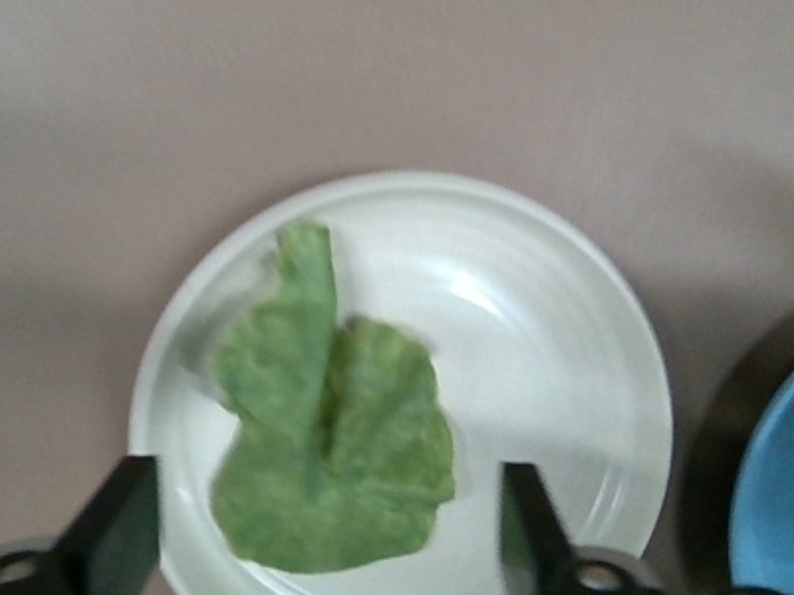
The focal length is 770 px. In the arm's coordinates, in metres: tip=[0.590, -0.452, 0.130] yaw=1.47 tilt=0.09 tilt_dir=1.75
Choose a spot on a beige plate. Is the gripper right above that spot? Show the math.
Beige plate: pixel (568, 352)
Where the gripper would land: (323, 378)
Error right in the image ≈ 0.092 m
Error up in the image ≈ 0.003 m
Image right, in the arm's axes = (cos(yaw), sin(yaw)) = (cos(1.47), sin(1.47)) = (0.101, 0.995)
Image up, in the arm's axes = (-sin(yaw), cos(yaw)) = (-0.995, 0.101)
Move = error right × image right + error up × image up = 0.092 × (0.101, 0.995) + 0.003 × (-0.995, 0.101) = (0.006, 0.092) m
Goal = tip + move = (0.590, -0.452) + (0.006, 0.092) = (0.596, -0.360) m
Distance to move = √(0.006² + 0.092²) = 0.092 m
Lined up (within 0.02 m)? 0.092 ≥ 0.02, so no
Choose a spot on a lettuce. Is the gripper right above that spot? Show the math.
Lettuce: pixel (326, 437)
Where the gripper would land: (323, 378)
Error right in the image ≈ 0.000 m
Error up in the image ≈ -0.024 m
Image right, in the arm's axes = (cos(yaw), sin(yaw)) = (cos(1.47), sin(1.47)) = (0.101, 0.995)
Image up, in the arm's axes = (-sin(yaw), cos(yaw)) = (-0.995, 0.101)
Move = error right × image right + error up × image up = 0.000 × (0.101, 0.995) + (-0.024) × (-0.995, 0.101) = (0.024, -0.002) m
Goal = tip + move = (0.590, -0.452) + (0.024, -0.002) = (0.614, -0.454) m
Distance to move = √(0.024² + (-0.002)²) = 0.024 m
Lined up (within 0.02 m)? 0.024 ≥ 0.02, so no
